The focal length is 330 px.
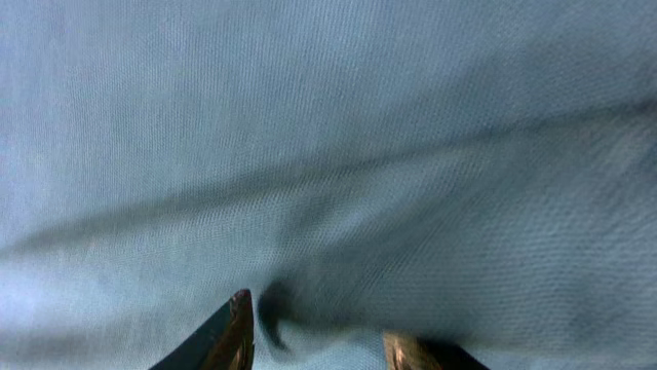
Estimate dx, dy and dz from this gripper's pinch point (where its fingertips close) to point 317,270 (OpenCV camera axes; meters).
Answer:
(-0.002, -0.008, 0.010)

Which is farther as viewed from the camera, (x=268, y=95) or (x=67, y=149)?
(x=67, y=149)

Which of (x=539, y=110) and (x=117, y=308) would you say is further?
(x=117, y=308)

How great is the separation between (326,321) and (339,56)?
7.9 centimetres

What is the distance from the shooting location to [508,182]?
7.9 cm

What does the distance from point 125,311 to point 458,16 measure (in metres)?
0.17

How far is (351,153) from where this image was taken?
0.09 m

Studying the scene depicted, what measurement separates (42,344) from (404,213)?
0.22 m

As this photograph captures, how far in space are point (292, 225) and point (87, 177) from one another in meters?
0.09

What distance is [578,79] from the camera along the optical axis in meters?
0.07

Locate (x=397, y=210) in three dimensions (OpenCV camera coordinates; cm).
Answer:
(2.0, 0.7, 9.1)

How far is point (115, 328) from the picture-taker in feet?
0.51

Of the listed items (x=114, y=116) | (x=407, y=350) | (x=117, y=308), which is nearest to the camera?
(x=407, y=350)

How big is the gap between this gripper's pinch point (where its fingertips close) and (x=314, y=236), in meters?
0.02

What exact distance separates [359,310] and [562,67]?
8.0 cm

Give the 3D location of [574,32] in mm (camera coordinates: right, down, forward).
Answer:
(52, -32, 69)

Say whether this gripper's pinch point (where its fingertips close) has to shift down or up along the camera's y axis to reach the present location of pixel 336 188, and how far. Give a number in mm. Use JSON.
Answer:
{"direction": "up", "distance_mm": 34}

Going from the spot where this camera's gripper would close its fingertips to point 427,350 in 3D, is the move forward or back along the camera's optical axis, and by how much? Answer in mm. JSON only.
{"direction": "back", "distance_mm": 34}

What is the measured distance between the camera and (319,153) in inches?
3.76

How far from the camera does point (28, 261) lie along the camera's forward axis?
0.535 feet

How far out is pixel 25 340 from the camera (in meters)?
0.19

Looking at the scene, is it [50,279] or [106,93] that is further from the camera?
[50,279]

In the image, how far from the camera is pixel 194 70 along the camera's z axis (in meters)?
0.10

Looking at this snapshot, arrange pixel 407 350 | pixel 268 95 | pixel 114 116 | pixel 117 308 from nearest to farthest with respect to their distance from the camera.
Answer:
pixel 407 350 < pixel 268 95 < pixel 114 116 < pixel 117 308

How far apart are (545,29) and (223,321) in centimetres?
9.3

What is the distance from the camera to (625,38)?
6.7cm

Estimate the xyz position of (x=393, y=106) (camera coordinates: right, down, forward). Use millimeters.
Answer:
(17, -20, 85)
